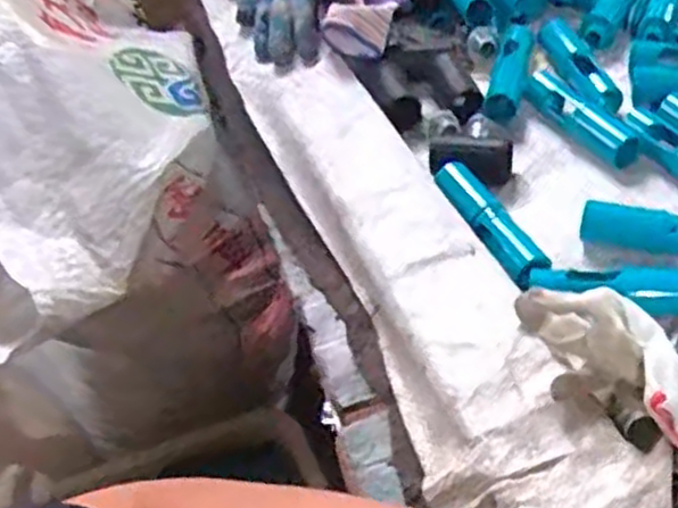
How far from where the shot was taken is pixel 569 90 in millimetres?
716

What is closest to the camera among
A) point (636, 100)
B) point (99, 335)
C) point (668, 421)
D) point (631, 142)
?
point (668, 421)

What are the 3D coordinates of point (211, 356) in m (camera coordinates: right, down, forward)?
(-0.124, 0.104, 0.855)

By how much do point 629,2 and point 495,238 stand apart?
0.346m

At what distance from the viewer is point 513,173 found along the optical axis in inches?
25.46

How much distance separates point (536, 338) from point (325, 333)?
15.9 cm

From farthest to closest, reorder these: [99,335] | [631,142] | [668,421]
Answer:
1. [99,335]
2. [631,142]
3. [668,421]

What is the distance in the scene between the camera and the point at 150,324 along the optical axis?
80.4 centimetres

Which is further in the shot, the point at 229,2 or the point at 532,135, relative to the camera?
the point at 229,2

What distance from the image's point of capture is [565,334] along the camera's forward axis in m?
0.457

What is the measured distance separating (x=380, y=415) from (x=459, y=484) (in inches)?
3.60

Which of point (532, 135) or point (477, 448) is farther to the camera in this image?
point (532, 135)

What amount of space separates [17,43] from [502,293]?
42.3 centimetres

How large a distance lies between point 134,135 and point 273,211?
113mm

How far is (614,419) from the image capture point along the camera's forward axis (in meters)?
0.433

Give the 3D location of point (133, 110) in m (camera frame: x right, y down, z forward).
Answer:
(-0.153, -0.108, 0.687)

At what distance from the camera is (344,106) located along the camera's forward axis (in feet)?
2.221

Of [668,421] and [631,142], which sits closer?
[668,421]

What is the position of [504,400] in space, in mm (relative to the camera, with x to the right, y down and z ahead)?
(93, 82, 449)

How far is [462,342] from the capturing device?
19.09 inches

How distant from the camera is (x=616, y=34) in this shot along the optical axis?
0.756m

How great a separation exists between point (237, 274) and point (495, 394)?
0.406 m

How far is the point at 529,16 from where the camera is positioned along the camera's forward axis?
0.801 meters
